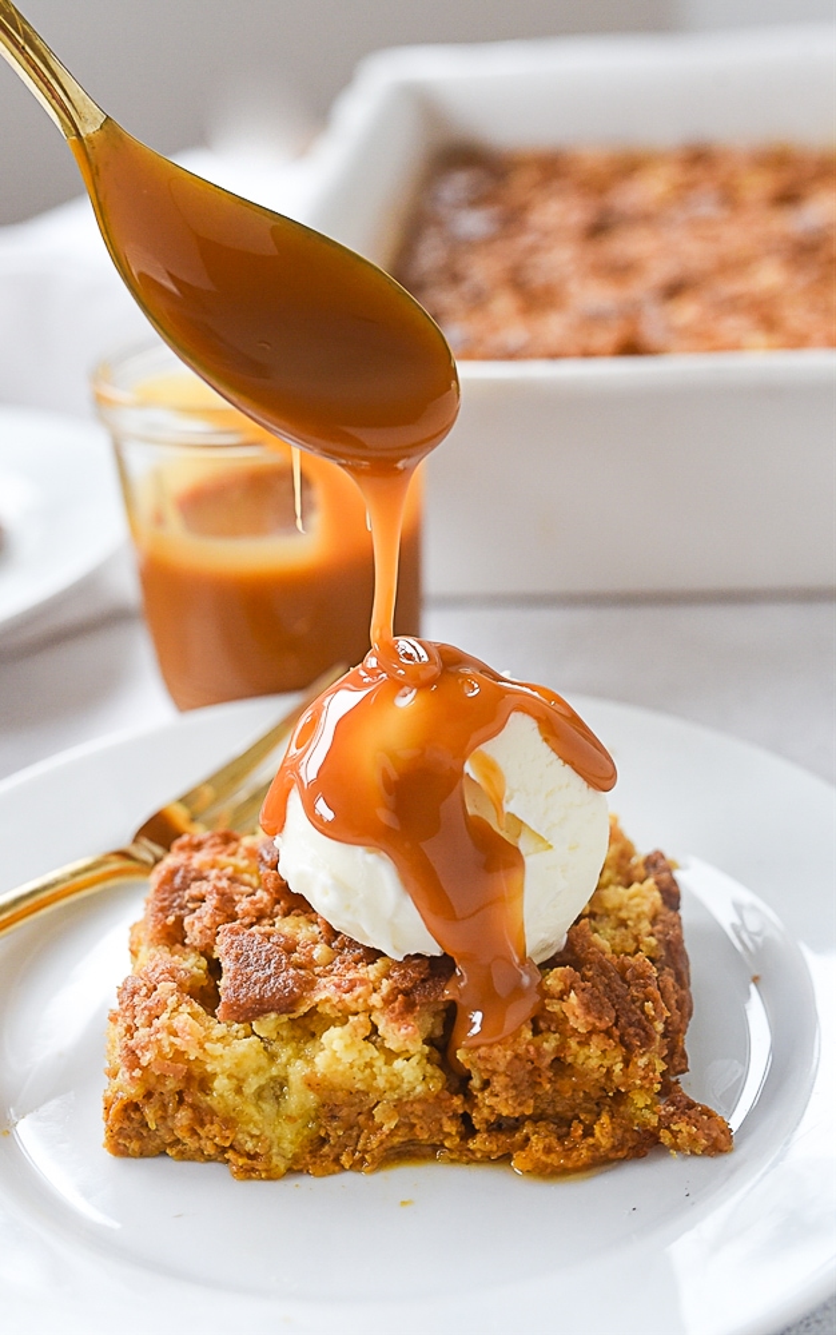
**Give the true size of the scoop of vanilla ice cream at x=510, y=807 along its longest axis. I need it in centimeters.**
Around 5.0 centimeters long.

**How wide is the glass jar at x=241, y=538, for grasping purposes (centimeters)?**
My estimate is 7.8 centimeters.

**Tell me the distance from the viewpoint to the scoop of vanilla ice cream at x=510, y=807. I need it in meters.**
It's about 0.358 meters away.

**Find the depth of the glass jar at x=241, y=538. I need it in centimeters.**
The glass jar at x=241, y=538 sits about 47.9 centimeters away.

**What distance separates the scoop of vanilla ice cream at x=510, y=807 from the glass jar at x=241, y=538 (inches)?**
I'd say 5.5 inches.

